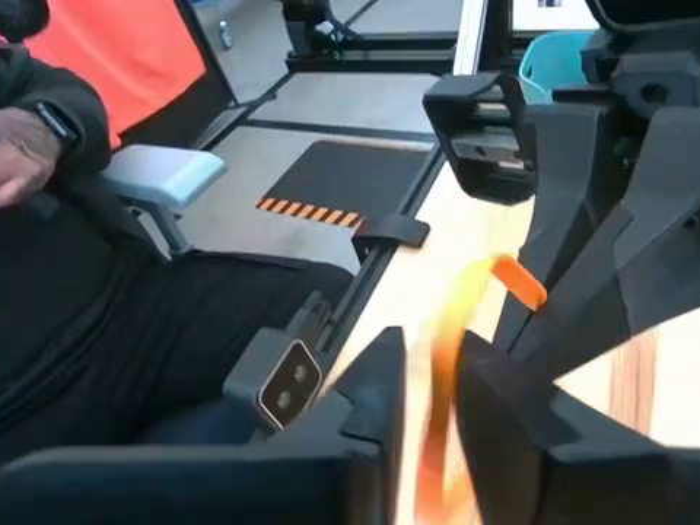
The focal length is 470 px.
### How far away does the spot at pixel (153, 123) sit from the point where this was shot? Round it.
208 cm

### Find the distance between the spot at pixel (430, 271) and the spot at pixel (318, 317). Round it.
9 cm

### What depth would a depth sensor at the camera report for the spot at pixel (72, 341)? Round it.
58 cm

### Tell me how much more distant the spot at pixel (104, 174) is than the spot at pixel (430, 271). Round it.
35 cm

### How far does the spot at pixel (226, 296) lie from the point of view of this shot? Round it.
64 cm

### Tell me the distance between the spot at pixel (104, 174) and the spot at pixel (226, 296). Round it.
25 cm

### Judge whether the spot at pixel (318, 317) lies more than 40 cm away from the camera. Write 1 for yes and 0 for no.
0

